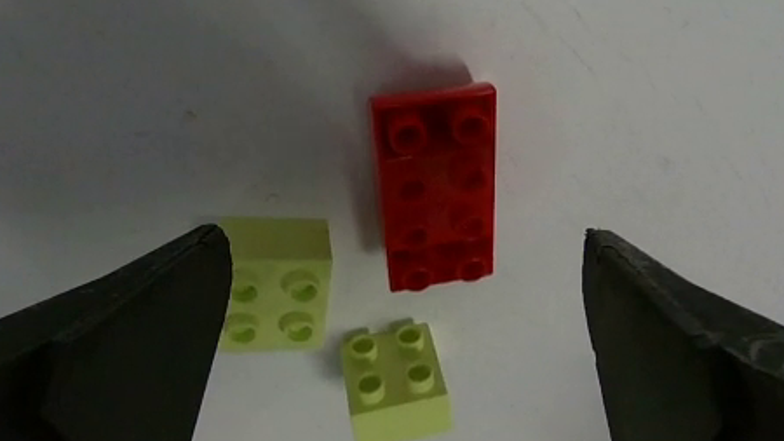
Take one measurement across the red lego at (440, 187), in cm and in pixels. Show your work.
True size: about 3.1 cm
Opposite edges: (381, 194), (493, 182)
Size in the image = sqrt((493 - 381)^2 + (194 - 182)^2) = 113 px
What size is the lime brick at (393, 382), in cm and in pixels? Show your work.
True size: about 3.5 cm
Opposite edges: (383, 332), (406, 439)
Size in the image = sqrt((406 - 383)^2 + (439 - 332)^2) = 109 px
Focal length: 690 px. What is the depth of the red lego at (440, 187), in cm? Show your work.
Distance from the camera = focal length * true size / size in the image = 690 * 3.1 / 113 = 18.9 cm
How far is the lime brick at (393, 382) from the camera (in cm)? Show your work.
Distance from the camera = focal length * true size / size in the image = 690 * 3.5 / 109 = 22.2 cm
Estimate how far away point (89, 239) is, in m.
0.192
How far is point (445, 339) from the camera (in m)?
0.246
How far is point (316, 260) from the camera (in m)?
0.190
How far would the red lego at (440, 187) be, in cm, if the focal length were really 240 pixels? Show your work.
Distance from the camera = focal length * true size / size in the image = 240 * 3.1 / 113 = 6.6 cm
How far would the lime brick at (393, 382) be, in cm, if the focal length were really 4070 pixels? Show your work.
Distance from the camera = focal length * true size / size in the image = 4070 * 3.5 / 109 = 130.7 cm
